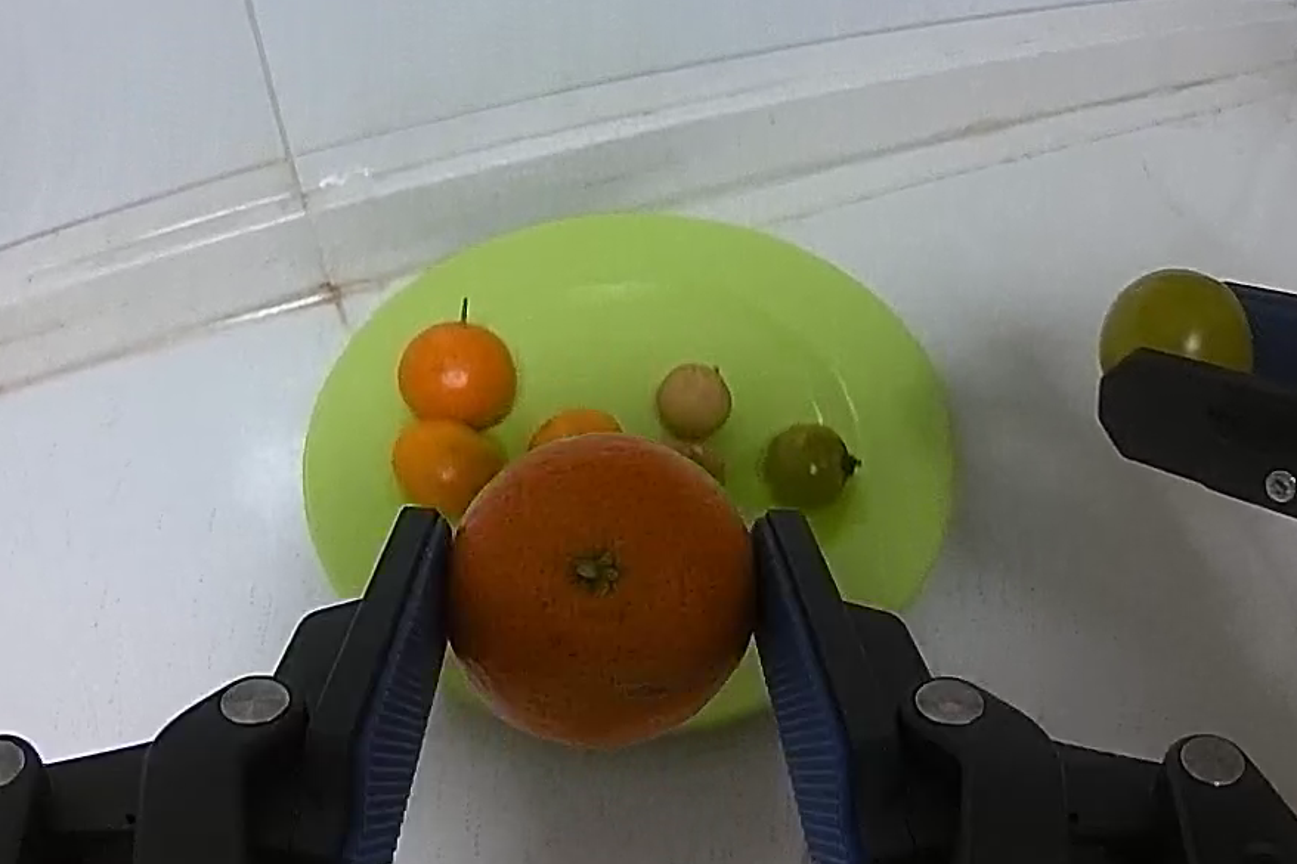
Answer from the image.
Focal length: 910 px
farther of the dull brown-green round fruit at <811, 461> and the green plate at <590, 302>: The green plate
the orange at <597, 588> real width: 36 mm
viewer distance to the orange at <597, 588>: 96 mm
